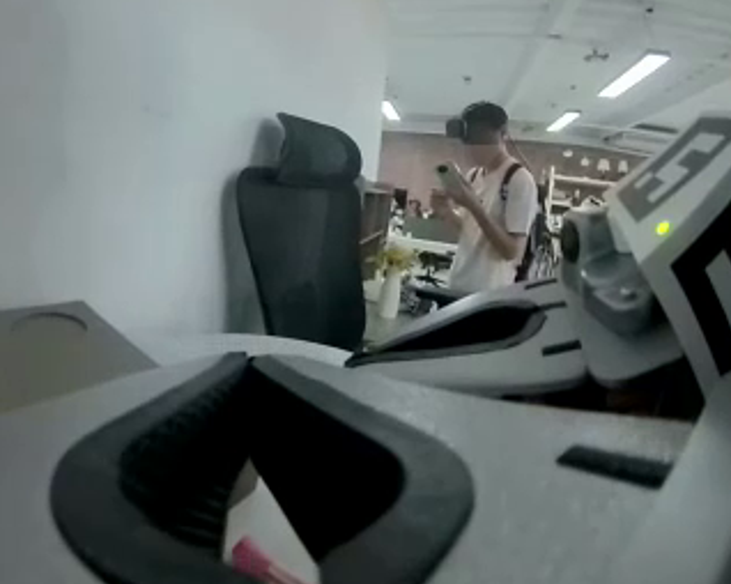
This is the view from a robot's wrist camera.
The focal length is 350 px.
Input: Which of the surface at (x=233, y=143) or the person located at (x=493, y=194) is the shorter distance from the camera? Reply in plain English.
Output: The surface at (x=233, y=143) is nearer.
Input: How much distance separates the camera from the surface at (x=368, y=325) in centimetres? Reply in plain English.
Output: Estimated at 148.8 cm.
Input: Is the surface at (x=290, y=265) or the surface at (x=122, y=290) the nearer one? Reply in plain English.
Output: The surface at (x=122, y=290) is closer.
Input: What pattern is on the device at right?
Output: Black-and-white blocky square markers
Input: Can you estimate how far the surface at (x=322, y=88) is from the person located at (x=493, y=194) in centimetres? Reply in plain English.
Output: 86.7 cm or so.
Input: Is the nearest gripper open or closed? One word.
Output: Closed
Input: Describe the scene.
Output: A gripper with black fingers is in the foreground of an indoor room, with a second similar device to the right. Behind them are a tall dark chair against a white wall and a vase of yellow flowers. A person in a white shirt, wearing a headset and a backpack, stands holding a device.
